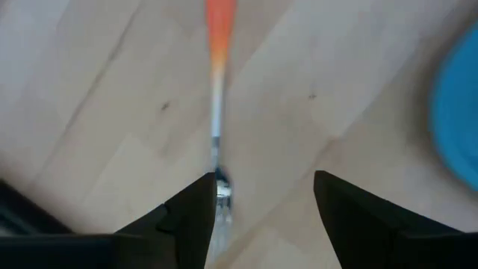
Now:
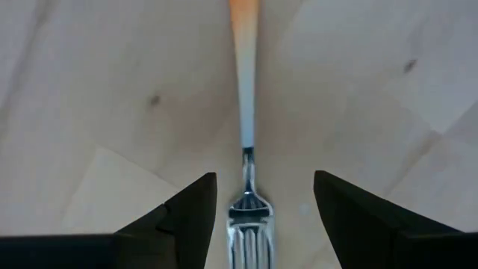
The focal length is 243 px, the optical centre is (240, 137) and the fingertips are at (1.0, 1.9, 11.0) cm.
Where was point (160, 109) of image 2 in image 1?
[167, 112]
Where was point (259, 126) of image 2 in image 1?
[224, 124]
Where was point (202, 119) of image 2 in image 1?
[190, 119]
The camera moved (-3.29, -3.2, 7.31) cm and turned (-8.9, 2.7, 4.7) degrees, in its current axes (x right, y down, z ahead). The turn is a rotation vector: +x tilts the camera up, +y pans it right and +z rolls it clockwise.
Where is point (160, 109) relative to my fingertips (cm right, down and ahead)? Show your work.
Match in image 1: (167, 112)
Lens distortion: small
Without the rotation = (167, 112) rotated by (8.9, -2.7, -4.7) degrees = (149, 79)
Shift in y = 79 - 109 = -30 px
Pixels from centre = 79 - 137 = -58 px
Depth = (focal length · move down - pixels from centre · move ahead) / shift = (243 · (-3.2) - (-58) · 7.31) / (-30) = (-777.6 - (-423.98)) / (-30) = -353.62 / (-30) = 11.8 cm
Right of the camera = (x - centre x) · depth / focal length = (160 - 240) · 11.8 / 243 = -3.9 cm
Down from the camera = (y - centre y) · depth / focal length = (109 - 137) · 11.8 / 243 = -1.4 cm
Offset = (right, down, depth) - fingertips = (-3.9, -1.4, 11.8) - (1.0, 1.9, 11.0) = (-4.9, -3.3, 0.8) cm
Is that point where the fingertips would close? no
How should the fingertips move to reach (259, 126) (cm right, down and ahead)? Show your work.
Match in image 1: (224, 124)
Lens distortion: small
Without the rotation = (224, 124) rotated by (8.9, -2.7, -4.7) degrees = (209, 87)
Shift in x = 209 - 259 = -50 px
Pixels from centre = 209 - 240 = -31 px
Depth = (focal length · move right - pixels from centre · move ahead) / shift = (243 · (-3.29) - (-31) · 7.31) / (-50) = (-799.47 - (-226.61)) / (-50) = -572.86 / (-50) = 11.5 cm
Right of the camera = (x - centre x) · depth / focal length = (259 - 240) · 11.5 / 243 = 0.9 cm
Down from the camera = (y - centre y) · depth / focal length = (126 - 137) · 11.5 / 243 = -0.5 cm
Offset = (right, down, depth) - fingertips = (0.9, -0.5, 11.5) - (1.0, 1.9, 11.0) = (-0.1, -2.4, 0.5) cm
Is that point where the fingertips would close? no
